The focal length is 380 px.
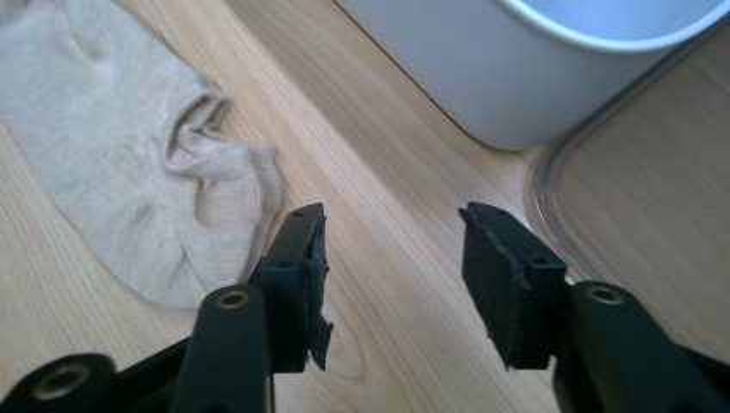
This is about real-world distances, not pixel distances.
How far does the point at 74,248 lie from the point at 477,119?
18.3 cm

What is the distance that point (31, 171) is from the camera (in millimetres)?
174

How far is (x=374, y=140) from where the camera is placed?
0.176 metres

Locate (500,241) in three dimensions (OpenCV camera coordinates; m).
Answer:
(0.028, 0.007, 0.078)

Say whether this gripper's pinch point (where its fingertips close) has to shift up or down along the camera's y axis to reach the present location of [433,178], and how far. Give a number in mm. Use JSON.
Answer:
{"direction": "up", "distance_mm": 19}

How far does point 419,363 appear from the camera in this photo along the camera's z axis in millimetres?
150

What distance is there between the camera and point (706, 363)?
0.056 m

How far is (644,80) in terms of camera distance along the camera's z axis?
0.183m

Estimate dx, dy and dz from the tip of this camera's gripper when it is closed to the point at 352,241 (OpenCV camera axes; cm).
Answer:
(-1.4, 0.9, 5.1)

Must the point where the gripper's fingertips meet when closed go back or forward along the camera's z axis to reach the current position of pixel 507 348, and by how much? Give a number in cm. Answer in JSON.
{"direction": "back", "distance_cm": 3.9}

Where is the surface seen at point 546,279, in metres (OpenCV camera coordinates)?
(0.033, 0.013, 0.068)

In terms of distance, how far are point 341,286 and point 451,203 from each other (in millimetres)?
61

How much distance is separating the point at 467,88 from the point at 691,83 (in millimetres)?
127

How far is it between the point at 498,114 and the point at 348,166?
68mm

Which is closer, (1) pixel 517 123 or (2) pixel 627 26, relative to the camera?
(1) pixel 517 123

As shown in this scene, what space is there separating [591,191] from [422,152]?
7.8 cm

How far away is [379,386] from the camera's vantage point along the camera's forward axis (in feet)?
0.485

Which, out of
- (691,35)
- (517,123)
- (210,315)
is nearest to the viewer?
(210,315)

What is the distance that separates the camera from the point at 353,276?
0.159 m

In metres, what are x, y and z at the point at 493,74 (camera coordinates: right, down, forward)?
(0.043, -0.044, 0.125)

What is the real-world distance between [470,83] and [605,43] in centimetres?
4.9

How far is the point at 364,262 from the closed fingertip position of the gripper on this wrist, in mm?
52

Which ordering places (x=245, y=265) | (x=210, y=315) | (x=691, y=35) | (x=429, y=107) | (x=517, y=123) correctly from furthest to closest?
(x=429, y=107) → (x=245, y=265) → (x=517, y=123) → (x=691, y=35) → (x=210, y=315)

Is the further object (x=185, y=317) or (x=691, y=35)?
(x=185, y=317)

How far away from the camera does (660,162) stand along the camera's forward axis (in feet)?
0.562

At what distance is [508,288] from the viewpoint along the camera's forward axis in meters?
0.072

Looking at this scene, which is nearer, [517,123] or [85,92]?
[517,123]
